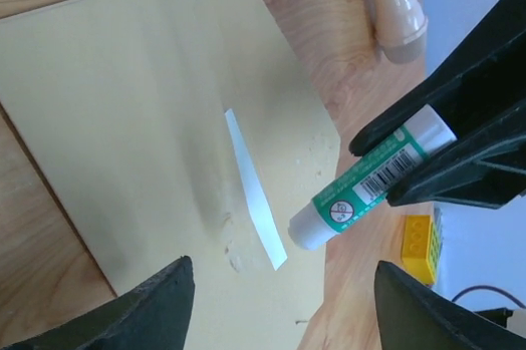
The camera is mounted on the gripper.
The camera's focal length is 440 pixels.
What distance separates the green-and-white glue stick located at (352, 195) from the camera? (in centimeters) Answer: 17.2 cm
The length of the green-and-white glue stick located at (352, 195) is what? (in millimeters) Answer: 75 mm
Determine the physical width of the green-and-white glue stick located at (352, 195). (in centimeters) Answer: 1.8 cm
